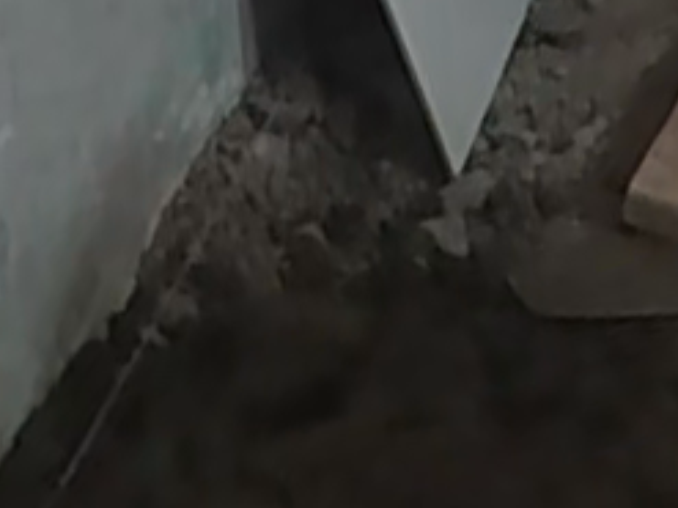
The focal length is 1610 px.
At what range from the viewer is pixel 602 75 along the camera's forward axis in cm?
107.5

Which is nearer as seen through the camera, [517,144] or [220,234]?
[220,234]

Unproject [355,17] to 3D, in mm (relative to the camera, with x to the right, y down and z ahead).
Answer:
(11, -157, 1065)

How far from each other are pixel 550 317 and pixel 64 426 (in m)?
0.261

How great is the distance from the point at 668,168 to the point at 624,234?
0.048 metres

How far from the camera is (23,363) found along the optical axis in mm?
774

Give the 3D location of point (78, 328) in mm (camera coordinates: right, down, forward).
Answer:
(-138, 39, 852)

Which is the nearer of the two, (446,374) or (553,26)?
(446,374)

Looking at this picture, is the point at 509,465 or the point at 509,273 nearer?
the point at 509,465

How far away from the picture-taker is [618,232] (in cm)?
93.2

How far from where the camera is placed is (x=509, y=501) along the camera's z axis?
66.1 cm

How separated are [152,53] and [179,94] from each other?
0.056m

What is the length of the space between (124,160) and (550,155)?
0.965 feet

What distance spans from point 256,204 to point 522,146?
18.4cm

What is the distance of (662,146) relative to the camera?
3.119 feet

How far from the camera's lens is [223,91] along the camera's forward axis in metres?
0.998

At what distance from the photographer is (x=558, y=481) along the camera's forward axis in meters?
0.670

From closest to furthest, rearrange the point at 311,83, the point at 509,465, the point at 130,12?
the point at 509,465
the point at 130,12
the point at 311,83

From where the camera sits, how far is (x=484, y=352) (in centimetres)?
74.4

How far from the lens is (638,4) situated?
3.740ft

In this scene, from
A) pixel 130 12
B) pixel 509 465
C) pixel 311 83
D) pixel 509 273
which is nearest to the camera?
pixel 509 465

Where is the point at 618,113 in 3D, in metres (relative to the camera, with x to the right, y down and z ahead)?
(0.181, -0.091, 1.043)

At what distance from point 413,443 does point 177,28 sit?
1.026 feet
